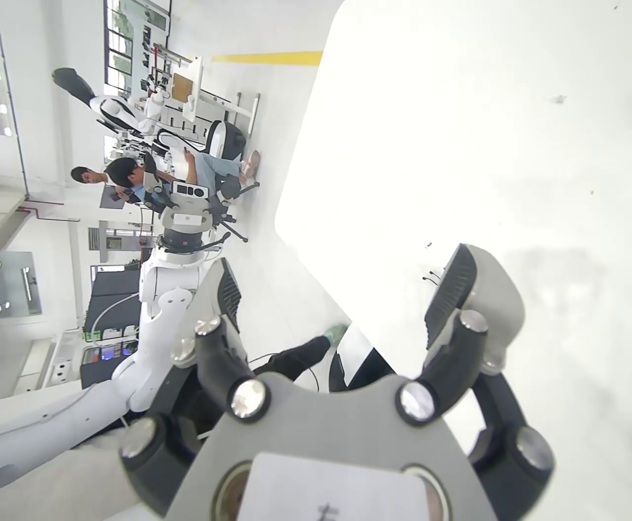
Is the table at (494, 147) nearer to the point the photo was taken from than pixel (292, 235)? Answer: Yep
